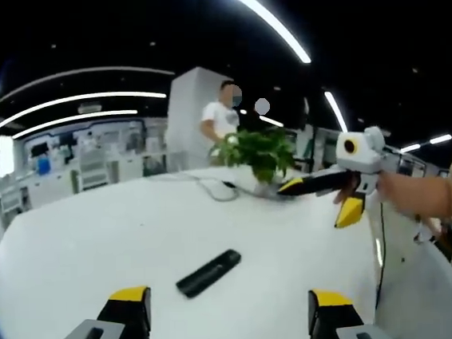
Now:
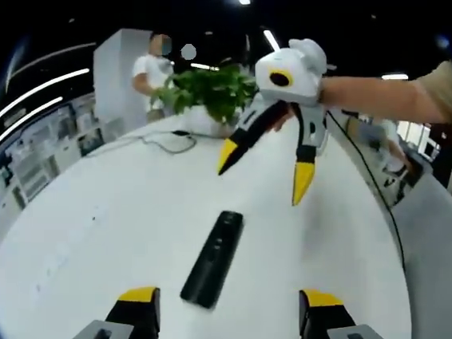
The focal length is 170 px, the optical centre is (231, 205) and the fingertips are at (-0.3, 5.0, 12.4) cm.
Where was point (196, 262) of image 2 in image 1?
[197, 271]
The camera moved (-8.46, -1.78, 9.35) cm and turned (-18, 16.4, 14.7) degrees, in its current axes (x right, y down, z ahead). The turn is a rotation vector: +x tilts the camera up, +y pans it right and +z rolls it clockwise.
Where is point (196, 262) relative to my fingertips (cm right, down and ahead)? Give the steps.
Same point in image 1: (197, 271)
Lens distortion: small
Corrected for the turn = (197, 271) rotated by (18, -16.4, -14.7) degrees = (159, 231)
Shift in x = 159 − 196 = -37 px
Pixels from centre = 159 − 231 = -72 px
Depth = (focal length × move right − pixels from centre × move ahead) ÷ shift = (170 × (-8.46) − (-72) × 9.35) ÷ (-37) = (-1438.2 − (-673.2)) ÷ (-37) = -765 ÷ (-37) = 20.7 cm
Right of the camera ≈ -4.4 cm
Down from the camera ≈ 7.3 cm
From the fingertips = (right, down, depth) − fingertips = (-4.4, 7.3, 20.7) − (-0.3, 5.0, 12.4) = (-4.1, 2.3, 8.3) cm
Between the fingers? no
